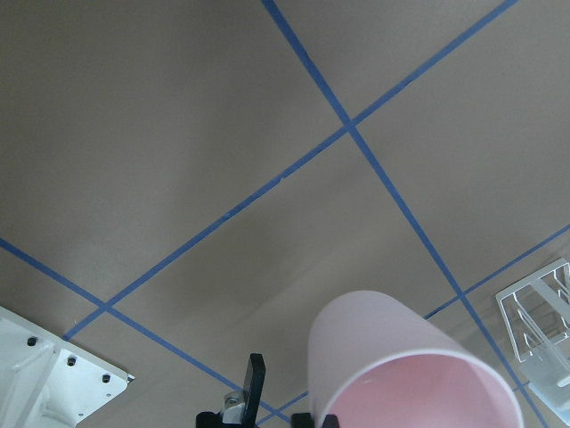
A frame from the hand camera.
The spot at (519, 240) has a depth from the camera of 26 inches.
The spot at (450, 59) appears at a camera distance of 19 inches.
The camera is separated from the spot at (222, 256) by 22 inches.
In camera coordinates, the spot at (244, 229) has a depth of 21 inches.
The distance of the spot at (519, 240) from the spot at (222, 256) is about 19 inches.
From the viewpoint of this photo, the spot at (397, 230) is 23 inches away.
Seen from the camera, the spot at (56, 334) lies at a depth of 22 inches.
